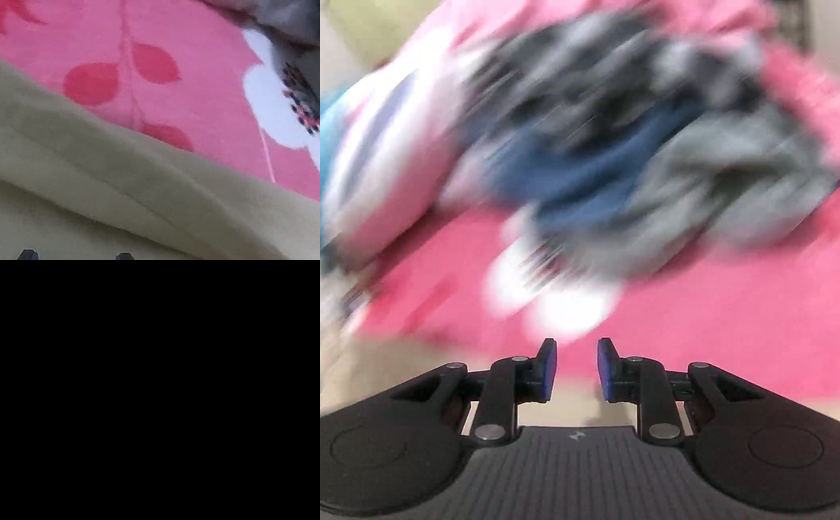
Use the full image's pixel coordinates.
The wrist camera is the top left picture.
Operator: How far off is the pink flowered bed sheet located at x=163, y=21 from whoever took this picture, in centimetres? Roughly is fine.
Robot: Depth: 36 cm.
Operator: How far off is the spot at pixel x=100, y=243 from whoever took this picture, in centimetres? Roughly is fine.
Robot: Depth: 19 cm.
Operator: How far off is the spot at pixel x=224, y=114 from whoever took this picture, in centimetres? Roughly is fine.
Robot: Depth: 32 cm.
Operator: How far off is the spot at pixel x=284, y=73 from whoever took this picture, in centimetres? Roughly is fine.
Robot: Depth: 41 cm.
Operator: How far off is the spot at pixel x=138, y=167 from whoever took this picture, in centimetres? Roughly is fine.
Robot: Depth: 19 cm.
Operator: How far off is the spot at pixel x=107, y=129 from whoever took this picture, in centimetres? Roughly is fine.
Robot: Depth: 19 cm.
